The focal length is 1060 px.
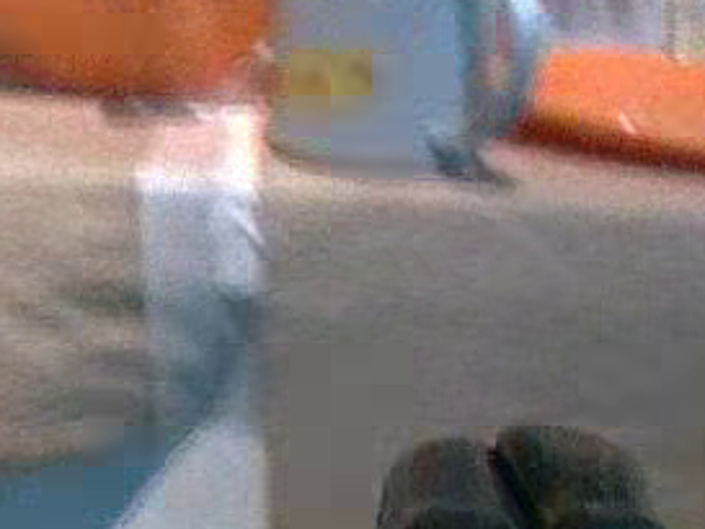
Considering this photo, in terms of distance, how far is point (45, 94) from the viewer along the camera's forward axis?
419mm

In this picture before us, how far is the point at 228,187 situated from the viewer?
13.13 inches

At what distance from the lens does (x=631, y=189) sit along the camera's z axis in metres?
0.35

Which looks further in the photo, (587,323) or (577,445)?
(587,323)

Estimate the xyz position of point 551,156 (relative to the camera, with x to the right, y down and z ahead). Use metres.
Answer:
(0.072, -0.039, 0.384)

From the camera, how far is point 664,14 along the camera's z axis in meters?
0.63

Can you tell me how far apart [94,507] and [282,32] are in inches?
7.11

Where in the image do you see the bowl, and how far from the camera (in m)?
(91, 1), 0.409 m

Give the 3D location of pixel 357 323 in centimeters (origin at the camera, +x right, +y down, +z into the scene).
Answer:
(0.2, 2.0, 34.9)

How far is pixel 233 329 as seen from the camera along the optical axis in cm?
34.8

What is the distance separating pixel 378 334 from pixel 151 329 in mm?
73

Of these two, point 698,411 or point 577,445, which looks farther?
point 698,411

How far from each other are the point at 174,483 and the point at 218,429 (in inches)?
1.19

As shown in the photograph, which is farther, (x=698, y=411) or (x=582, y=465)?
(x=698, y=411)

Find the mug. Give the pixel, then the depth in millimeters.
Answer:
(375, 60), 338 millimeters

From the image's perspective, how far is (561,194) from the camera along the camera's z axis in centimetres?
34.7

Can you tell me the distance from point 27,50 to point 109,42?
38 millimetres

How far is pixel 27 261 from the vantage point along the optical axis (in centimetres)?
32.8

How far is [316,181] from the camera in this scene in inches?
13.51
